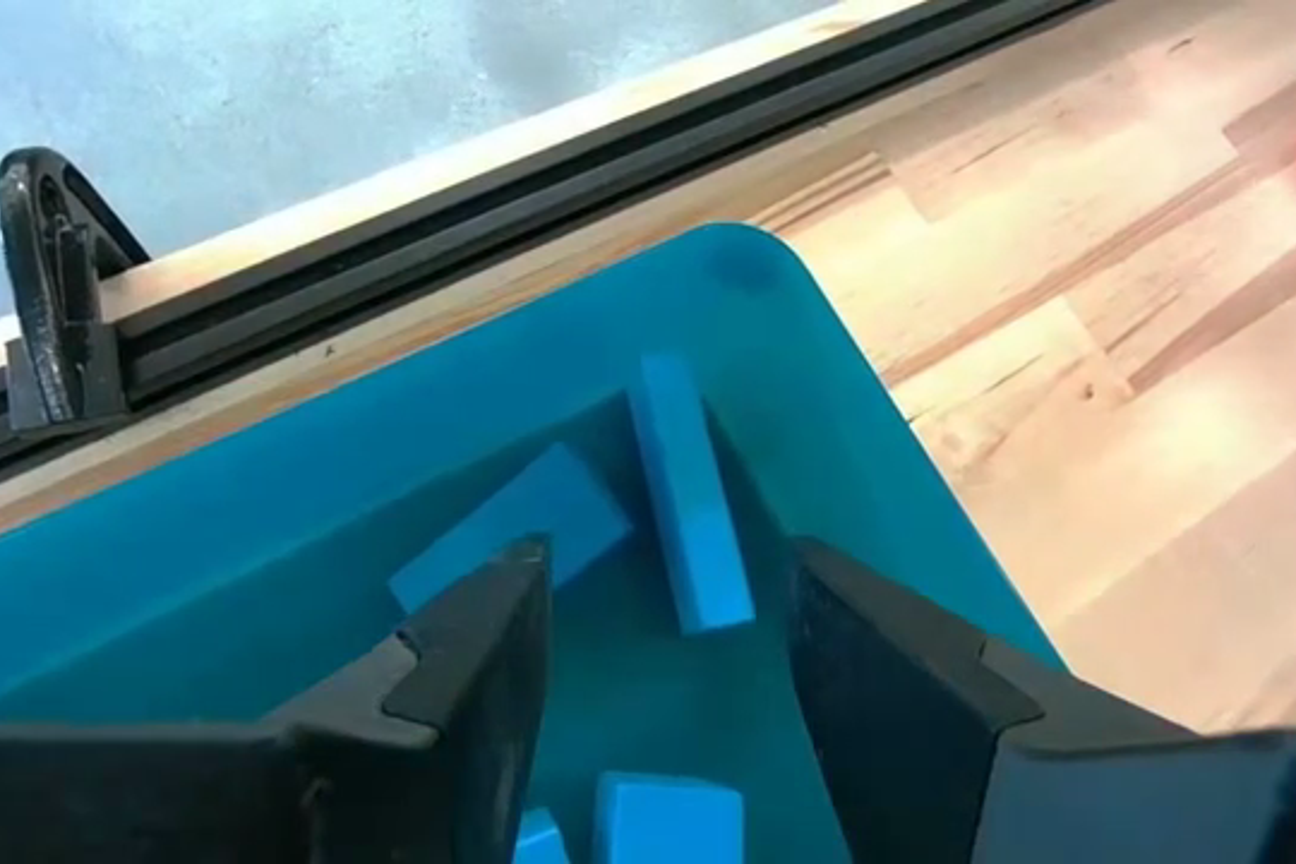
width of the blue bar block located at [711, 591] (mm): 20
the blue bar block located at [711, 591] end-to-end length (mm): 77
